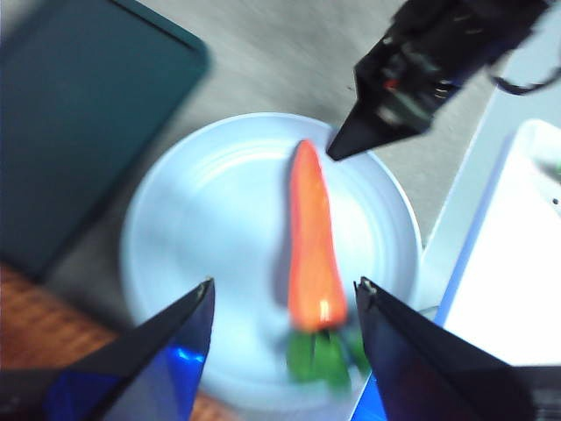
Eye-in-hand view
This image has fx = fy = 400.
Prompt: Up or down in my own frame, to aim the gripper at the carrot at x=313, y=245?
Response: down

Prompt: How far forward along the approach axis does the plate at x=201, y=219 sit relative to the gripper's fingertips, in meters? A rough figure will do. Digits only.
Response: 0.18

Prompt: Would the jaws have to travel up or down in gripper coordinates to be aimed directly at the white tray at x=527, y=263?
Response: down

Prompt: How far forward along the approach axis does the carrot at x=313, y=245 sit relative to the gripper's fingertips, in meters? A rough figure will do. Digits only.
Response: 0.15

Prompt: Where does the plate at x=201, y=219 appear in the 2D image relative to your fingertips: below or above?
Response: above

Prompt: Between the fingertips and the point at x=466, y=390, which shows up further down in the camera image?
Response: the point at x=466, y=390

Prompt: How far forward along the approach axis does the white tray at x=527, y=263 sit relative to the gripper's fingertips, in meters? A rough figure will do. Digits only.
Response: 0.19

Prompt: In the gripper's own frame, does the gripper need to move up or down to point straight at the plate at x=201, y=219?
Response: down

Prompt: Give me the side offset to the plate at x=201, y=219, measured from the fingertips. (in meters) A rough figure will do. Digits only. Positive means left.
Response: 0.07

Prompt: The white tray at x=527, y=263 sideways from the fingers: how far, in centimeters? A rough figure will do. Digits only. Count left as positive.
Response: -21

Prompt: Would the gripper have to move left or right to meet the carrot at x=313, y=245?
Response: right

